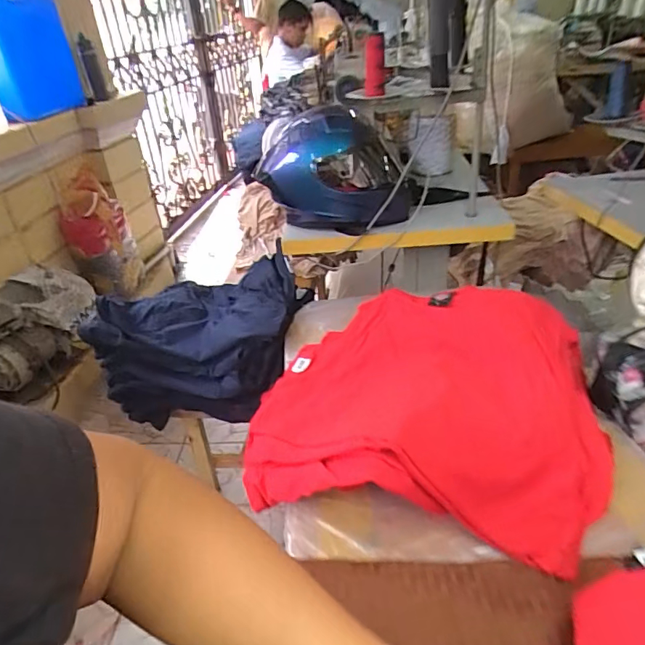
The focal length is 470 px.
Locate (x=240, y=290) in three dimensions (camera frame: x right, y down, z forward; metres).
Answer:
(-0.207, -0.079, 1.176)

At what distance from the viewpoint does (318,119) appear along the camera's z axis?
1.01 metres

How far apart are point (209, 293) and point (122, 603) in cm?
103.1

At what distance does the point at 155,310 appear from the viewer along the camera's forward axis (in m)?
1.13

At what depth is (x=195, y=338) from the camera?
3.442 ft

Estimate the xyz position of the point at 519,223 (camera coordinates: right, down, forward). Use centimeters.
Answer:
(67.3, -33.8, 159.8)

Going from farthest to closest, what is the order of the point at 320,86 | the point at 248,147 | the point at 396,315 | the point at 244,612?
1. the point at 248,147
2. the point at 320,86
3. the point at 396,315
4. the point at 244,612

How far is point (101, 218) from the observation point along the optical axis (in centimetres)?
193.3

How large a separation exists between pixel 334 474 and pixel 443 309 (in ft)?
1.10

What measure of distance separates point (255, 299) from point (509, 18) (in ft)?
6.49

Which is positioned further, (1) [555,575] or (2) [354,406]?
(2) [354,406]

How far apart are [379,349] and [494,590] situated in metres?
0.35

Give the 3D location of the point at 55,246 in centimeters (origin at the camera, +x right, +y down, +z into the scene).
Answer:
(-104.0, -29.6, 182.4)

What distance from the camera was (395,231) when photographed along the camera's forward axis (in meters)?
1.12

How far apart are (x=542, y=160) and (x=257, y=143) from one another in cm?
152.3

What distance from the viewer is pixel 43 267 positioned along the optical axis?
1789 mm

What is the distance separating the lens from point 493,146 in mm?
2449

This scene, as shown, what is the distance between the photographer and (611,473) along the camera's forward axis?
0.60 meters

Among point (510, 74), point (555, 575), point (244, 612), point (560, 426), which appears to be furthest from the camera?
point (510, 74)

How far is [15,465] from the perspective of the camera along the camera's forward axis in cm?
19.0

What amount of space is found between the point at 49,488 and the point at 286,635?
0.14 metres

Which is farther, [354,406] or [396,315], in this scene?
[396,315]

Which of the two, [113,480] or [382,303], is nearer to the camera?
[113,480]
